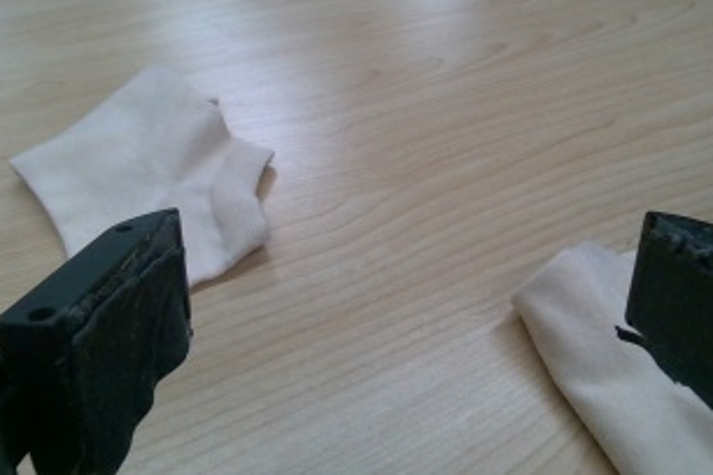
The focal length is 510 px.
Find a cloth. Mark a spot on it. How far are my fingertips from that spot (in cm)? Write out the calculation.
Where the fingertips would meet: at (399, 259), depth ≈ 11.4 cm
Cloth: at (147, 157), depth ≈ 20.9 cm
Forward = object depth − fingertip depth = 20.9 − 11.4 = 9.5 cm
Right of the fingertips ≈ -9.6 cm
Down from the fingertips ≈ -3.6 cm
Straight-line distance = √(forward² + right² + down²) = √(9.5² + (-9.6)² + (-3.6)²) = 14.0 cm
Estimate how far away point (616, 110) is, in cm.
27.3
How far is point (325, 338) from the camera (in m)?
0.168
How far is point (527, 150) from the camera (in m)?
0.246
